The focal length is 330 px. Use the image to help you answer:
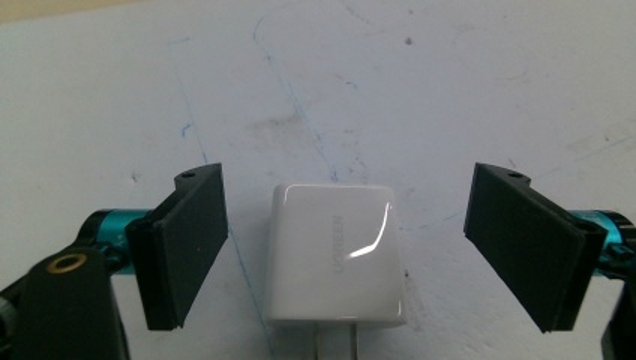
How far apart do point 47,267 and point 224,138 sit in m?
0.109

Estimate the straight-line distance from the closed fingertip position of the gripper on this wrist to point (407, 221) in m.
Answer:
0.047

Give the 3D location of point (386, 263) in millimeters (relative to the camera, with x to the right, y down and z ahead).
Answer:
(22, 27, 107)

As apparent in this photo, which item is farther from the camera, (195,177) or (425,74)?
(425,74)

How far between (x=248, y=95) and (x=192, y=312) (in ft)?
0.368

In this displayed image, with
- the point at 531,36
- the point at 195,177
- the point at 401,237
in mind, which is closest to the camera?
the point at 195,177

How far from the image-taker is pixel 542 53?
217mm

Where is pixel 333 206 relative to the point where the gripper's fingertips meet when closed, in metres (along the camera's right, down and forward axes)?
(-0.004, 0.002, 0.004)

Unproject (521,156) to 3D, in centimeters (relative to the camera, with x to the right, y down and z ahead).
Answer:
(10.7, -1.2, 17.1)

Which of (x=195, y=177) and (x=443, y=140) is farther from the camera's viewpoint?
(x=443, y=140)

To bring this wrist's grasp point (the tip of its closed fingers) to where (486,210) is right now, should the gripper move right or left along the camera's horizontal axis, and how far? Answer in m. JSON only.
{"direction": "right", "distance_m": 0.040}

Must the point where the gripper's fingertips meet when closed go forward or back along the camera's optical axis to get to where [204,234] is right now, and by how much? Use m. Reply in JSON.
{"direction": "back", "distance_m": 0.024}

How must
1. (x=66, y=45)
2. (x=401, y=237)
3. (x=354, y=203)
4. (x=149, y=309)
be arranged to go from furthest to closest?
(x=66, y=45)
(x=401, y=237)
(x=354, y=203)
(x=149, y=309)

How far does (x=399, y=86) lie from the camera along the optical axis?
191mm

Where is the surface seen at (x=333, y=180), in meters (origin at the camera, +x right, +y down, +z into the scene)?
(0.007, 0.000, 0.155)

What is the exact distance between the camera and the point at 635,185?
16.7cm

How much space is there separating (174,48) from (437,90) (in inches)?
6.21

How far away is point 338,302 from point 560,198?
0.430 ft

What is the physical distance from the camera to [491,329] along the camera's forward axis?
0.127 m

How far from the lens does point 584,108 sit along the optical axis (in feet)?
0.634

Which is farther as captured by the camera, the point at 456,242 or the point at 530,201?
the point at 456,242

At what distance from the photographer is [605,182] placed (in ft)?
0.547

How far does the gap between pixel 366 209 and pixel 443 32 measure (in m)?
0.166

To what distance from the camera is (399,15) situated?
8.90 inches

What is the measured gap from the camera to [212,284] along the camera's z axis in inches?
5.03

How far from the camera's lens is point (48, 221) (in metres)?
0.136

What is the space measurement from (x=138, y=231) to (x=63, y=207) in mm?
103
